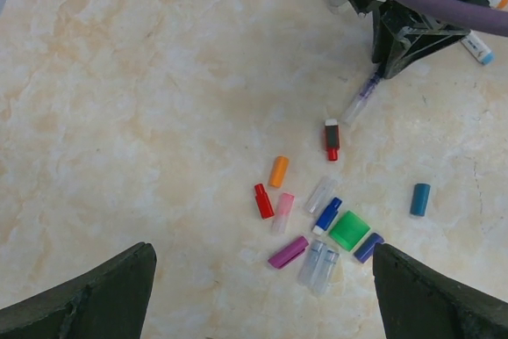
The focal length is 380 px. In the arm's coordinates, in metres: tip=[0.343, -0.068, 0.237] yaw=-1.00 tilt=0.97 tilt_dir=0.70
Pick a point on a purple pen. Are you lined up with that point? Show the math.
Purple pen: at (293, 249)
Where the gripper would land if it went straight down: (302, 247)
Error right in the image ≈ -0.008 m
Error up in the image ≈ -0.003 m
Image right, in the arm's axes = (cos(yaw), sin(yaw)) = (cos(-1.00), sin(-1.00)) = (0.540, -0.841)
Image up, in the arm's axes = (-sin(yaw), cos(yaw)) = (0.841, 0.540)
Move = error right * image right + error up * image up = -0.008 * (0.540, -0.841) + (-0.003) * (0.841, 0.540) = (-0.007, 0.005) m
Goal = tip + move = (0.343, -0.068) + (-0.007, 0.005) = (0.336, -0.063) m
Length of the move = sqrt((-0.007)^2 + 0.005^2) = 0.009 m
Lined up (within 0.02 m)? 0.009 < 0.02, so yes
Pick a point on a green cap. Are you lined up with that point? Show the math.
Green cap: at (350, 228)
Where the gripper would land if it went straight down: (302, 247)
Error right in the image ≈ 0.045 m
Error up in the image ≈ 0.016 m
Image right, in the arm's axes = (cos(yaw), sin(yaw)) = (cos(-1.00), sin(-1.00)) = (0.540, -0.841)
Image up, in the arm's axes = (-sin(yaw), cos(yaw)) = (0.841, 0.540)
Move = error right * image right + error up * image up = 0.045 * (0.540, -0.841) + 0.016 * (0.841, 0.540) = (0.038, -0.029) m
Goal = tip + move = (0.343, -0.068) + (0.038, -0.029) = (0.381, -0.097) m
Length of the move = sqrt(0.038^2 + (-0.029)^2) = 0.048 m
Lined up (within 0.02 m)? 0.048 >= 0.02, so no
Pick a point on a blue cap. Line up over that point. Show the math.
Blue cap: at (363, 252)
Where the gripper would land if it went straight down: (302, 247)
Error right in the image ≈ 0.057 m
Error up in the image ≈ -0.006 m
Image right, in the arm's axes = (cos(yaw), sin(yaw)) = (cos(-1.00), sin(-1.00)) = (0.540, -0.841)
Image up, in the arm's axes = (-sin(yaw), cos(yaw)) = (0.841, 0.540)
Move = error right * image right + error up * image up = 0.057 * (0.540, -0.841) + (-0.006) * (0.841, 0.540) = (0.026, -0.051) m
Goal = tip + move = (0.343, -0.068) + (0.026, -0.051) = (0.369, -0.119) m
Length of the move = sqrt(0.026^2 + (-0.051)^2) = 0.057 m
Already lined up (within 0.02 m)? 0.057 >= 0.02, so no
